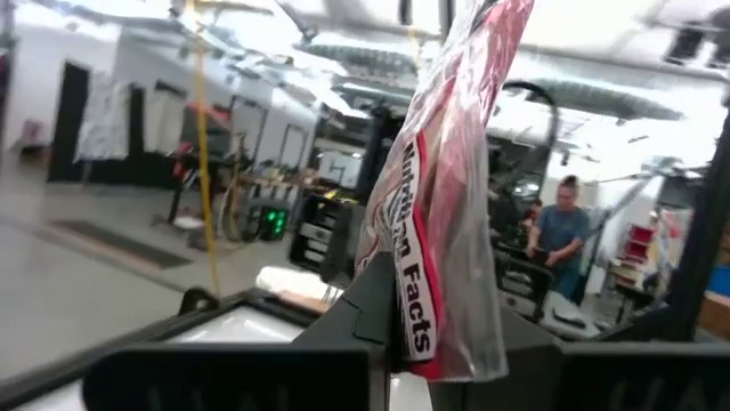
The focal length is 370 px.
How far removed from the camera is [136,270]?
2.966 metres

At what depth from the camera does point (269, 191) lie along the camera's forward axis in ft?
16.163

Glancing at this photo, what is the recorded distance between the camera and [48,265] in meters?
2.646

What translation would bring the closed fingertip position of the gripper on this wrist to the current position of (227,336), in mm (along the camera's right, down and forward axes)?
(-239, 188, 491)

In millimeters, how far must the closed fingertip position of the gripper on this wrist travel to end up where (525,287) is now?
168

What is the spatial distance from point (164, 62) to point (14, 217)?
2.318 metres

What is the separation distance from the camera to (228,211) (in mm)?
4808

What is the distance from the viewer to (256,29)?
4.335m

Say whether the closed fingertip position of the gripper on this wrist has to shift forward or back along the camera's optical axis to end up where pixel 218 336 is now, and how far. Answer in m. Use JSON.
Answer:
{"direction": "forward", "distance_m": 0.483}

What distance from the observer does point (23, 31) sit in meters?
3.761

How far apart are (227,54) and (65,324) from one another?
367.8 cm

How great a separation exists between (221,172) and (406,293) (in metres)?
5.040

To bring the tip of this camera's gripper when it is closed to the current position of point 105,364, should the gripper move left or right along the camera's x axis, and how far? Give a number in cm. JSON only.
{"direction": "left", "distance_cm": 3.5}

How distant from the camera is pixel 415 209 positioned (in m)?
0.089

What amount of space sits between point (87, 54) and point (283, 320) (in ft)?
15.960

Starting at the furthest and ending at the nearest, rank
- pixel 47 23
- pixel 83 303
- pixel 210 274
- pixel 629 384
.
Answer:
pixel 47 23 > pixel 210 274 > pixel 83 303 > pixel 629 384

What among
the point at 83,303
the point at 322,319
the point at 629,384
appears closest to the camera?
the point at 629,384

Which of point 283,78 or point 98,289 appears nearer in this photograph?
point 98,289

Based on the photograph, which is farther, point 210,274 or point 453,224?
point 210,274

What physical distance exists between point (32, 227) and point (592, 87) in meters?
5.557

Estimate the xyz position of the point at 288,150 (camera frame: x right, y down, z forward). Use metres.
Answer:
(-1.059, -0.785, 4.904)

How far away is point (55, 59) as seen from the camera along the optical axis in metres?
3.929

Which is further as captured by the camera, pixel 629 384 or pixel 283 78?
pixel 283 78

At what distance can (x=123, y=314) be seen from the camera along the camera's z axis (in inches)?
89.33

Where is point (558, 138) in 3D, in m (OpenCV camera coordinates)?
(2.234, -0.828, 4.308)

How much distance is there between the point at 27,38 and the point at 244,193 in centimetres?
267.4

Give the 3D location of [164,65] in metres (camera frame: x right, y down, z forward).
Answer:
(-2.487, -1.759, 4.485)
